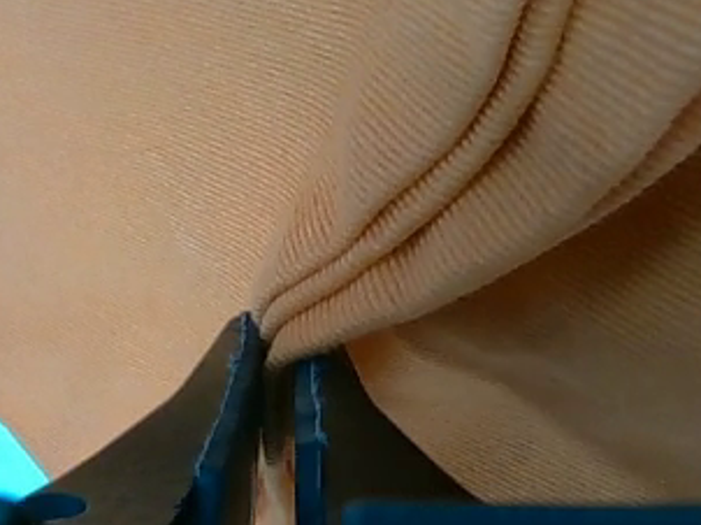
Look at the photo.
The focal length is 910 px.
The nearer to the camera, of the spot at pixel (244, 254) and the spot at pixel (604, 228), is the spot at pixel (604, 228).
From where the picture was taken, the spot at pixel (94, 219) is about 0.192m away.
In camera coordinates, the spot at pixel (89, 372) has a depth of 0.217m.
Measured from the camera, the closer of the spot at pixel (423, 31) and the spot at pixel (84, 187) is the spot at pixel (423, 31).
